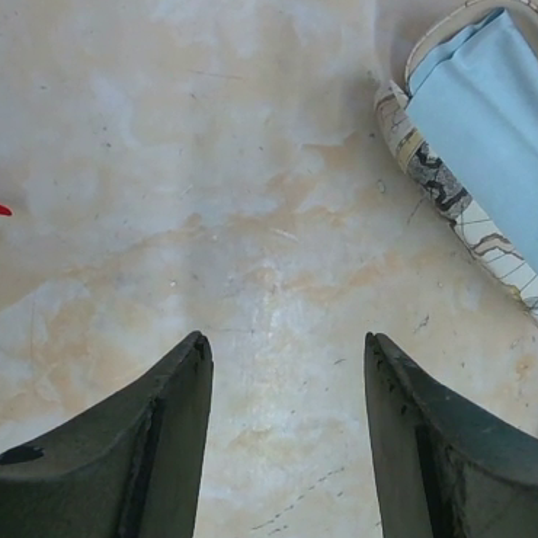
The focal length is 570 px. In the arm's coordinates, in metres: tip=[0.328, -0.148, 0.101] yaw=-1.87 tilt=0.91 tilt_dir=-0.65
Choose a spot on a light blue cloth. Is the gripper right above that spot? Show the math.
Light blue cloth: pixel (486, 106)
Going straight down, the gripper lands at: (205, 316)
Error right in the picture ≈ 0.109 m
Error up in the picture ≈ 0.086 m
Picture right, in the arm's axes = (cos(yaw), sin(yaw)) = (cos(-1.87), sin(-1.87)) = (-0.295, -0.956)
Picture up, in the arm's axes = (-sin(yaw), cos(yaw)) = (0.956, -0.295)
Move = error right × picture right + error up × picture up = 0.109 × (-0.295, -0.956) + 0.086 × (0.956, -0.295) = (0.050, -0.130) m
Target = tip + move = (0.328, -0.148) + (0.050, -0.130) = (0.378, -0.278) m
Length of the move = √(0.050² + (-0.130)²) = 0.139 m
Lined up (within 0.02 m)? 0.139 ≥ 0.02, so no
